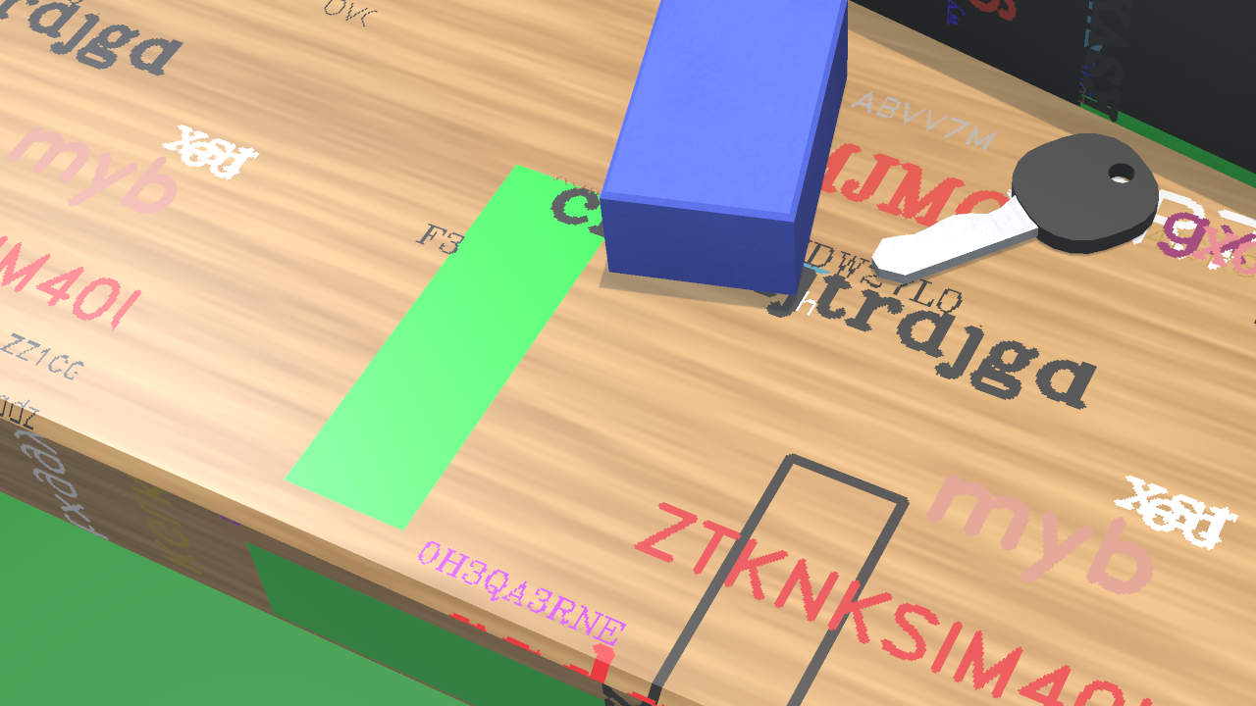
Does the spot at pixel (1130, 79) fall at a range of less than 200 millimetres from the camera? Answer yes or no. -> no
Depth to the key seen at (1040, 207), please. -> It's 335 millimetres away.
Which is closer to the camera if you compare the spot at pixel (238, 628) and the block seen at (727, 142)? -> Should be the block seen at (727, 142).
Report the depth value at the spot at pixel (1169, 15). -> 324 millimetres.
